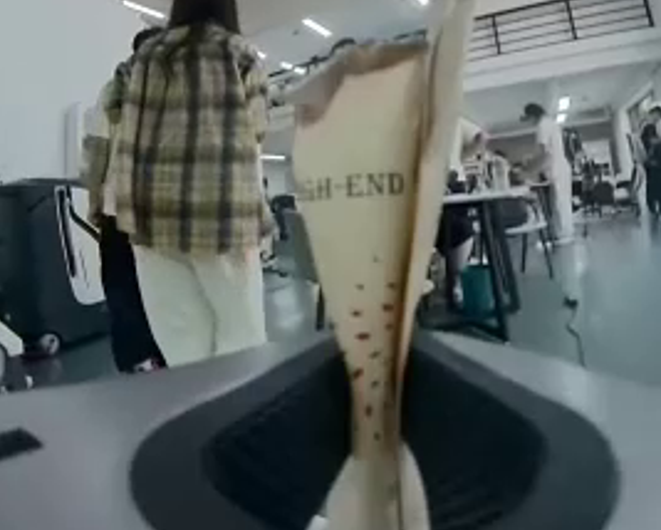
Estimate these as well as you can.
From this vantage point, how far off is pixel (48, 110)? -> 3.04 meters.
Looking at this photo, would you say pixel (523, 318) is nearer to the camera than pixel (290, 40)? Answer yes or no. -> Yes.
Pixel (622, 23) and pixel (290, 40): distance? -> 7.16 meters.
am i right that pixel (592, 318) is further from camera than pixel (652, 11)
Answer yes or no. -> No.
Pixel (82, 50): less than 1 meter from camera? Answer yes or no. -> No.
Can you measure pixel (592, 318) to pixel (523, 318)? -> 0.40 meters.
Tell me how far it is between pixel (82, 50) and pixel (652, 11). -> 7.97 meters.
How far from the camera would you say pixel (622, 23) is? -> 3.86 meters.
